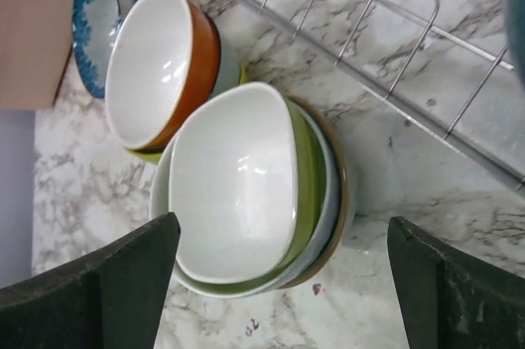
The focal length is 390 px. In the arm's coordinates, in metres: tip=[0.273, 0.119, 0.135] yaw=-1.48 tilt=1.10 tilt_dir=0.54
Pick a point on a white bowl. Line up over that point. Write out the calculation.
White bowl: pixel (234, 156)
Where the gripper would land: (416, 213)
Gap right in the image ≈ -0.092 m
Gap up in the image ≈ 0.038 m
Image right, in the arm's axes = (cos(yaw), sin(yaw)) = (cos(-1.48), sin(-1.48)) = (0.091, -0.996)
Image up, in the arm's axes = (-sin(yaw), cos(yaw)) = (0.996, 0.091)
Move = gap right × image right + gap up × image up = -0.092 × (0.091, -0.996) + 0.038 × (0.996, 0.091) = (0.029, 0.095) m
Target = tip + move = (0.273, 0.119) + (0.029, 0.095) = (0.302, 0.214) m
Length of the move = √(0.029² + 0.095²) = 0.099 m
Lined up before moving (within 0.02 m)? 0.099 ≥ 0.02, so no
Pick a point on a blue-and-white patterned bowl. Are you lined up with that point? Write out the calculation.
Blue-and-white patterned bowl: pixel (95, 7)
Where the gripper would land: (416, 213)
Gap right in the image ≈ -0.293 m
Gap up in the image ≈ 0.205 m
Image right, in the arm's axes = (cos(yaw), sin(yaw)) = (cos(-1.48), sin(-1.48)) = (0.091, -0.996)
Image up, in the arm's axes = (-sin(yaw), cos(yaw)) = (0.996, 0.091)
Move = gap right × image right + gap up × image up = -0.293 × (0.091, -0.996) + 0.205 × (0.996, 0.091) = (0.178, 0.310) m
Target = tip + move = (0.273, 0.119) + (0.178, 0.310) = (0.451, 0.429) m
Length of the move = √(0.178² + 0.310²) = 0.357 m
Lined up (within 0.02 m)? 0.357 ≥ 0.02, so no
